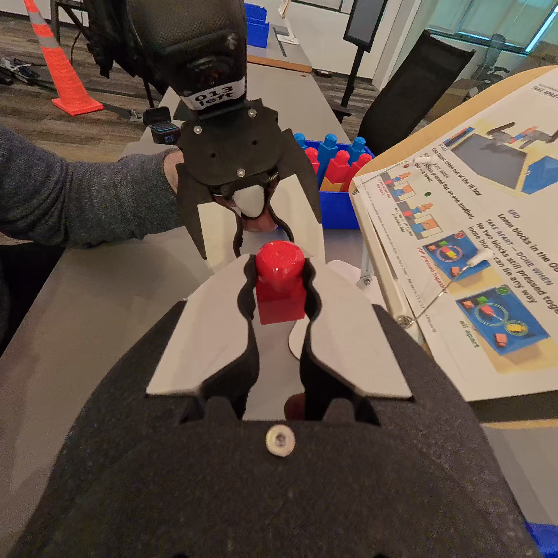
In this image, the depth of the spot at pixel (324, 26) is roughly 364.9 cm.
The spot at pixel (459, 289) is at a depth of 19.7 cm.
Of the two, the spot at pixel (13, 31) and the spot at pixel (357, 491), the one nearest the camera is the spot at pixel (357, 491).
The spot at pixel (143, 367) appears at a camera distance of 6.7 cm.
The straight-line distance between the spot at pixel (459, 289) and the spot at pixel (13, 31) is 541.9 cm.
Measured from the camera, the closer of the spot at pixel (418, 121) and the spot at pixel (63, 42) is the spot at pixel (418, 121).
